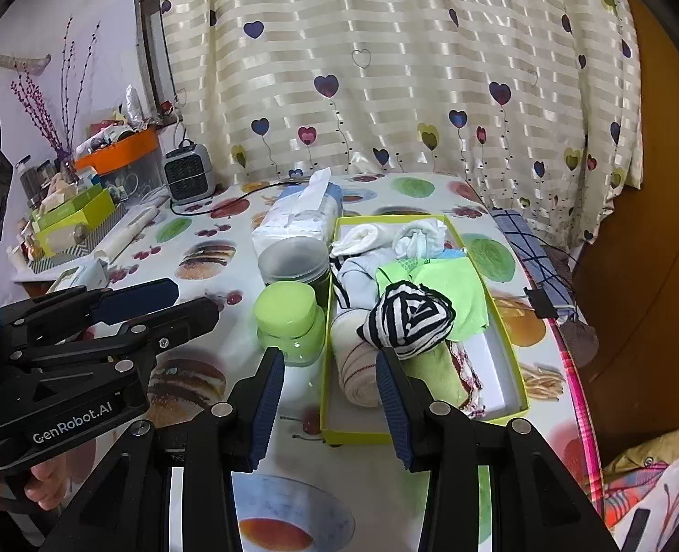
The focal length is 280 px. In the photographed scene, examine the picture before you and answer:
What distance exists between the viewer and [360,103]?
1.975 ft

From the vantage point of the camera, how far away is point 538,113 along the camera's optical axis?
1.731 feet

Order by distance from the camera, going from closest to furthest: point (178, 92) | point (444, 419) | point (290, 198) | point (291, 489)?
point (444, 419) < point (291, 489) < point (290, 198) < point (178, 92)

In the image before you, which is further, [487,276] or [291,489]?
[487,276]

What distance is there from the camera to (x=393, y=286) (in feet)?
0.697

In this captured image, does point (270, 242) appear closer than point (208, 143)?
Yes

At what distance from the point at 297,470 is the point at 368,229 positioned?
0.207 meters

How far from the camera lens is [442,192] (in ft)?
1.617

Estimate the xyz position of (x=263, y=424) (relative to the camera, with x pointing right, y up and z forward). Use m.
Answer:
(-0.024, -0.048, 0.079)

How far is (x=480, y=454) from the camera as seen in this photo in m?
0.063

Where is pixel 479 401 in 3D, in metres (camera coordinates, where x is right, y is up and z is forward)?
(0.097, -0.085, 0.163)

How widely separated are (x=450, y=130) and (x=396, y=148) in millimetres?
152

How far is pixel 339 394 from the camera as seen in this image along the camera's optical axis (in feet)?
0.656

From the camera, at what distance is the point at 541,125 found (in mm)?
547

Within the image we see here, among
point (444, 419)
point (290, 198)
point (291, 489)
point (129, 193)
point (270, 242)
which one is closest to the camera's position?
point (444, 419)

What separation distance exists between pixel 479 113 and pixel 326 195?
0.543 m

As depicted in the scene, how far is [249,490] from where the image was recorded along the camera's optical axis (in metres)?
0.152

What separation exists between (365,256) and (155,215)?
0.580 m

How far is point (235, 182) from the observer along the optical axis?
2.417 feet

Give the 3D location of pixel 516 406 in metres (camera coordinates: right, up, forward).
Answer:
(0.136, -0.097, 0.167)

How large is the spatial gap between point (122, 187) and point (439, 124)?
36.26 inches

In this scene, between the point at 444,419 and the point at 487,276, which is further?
the point at 487,276

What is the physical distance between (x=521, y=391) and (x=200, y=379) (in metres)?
0.277
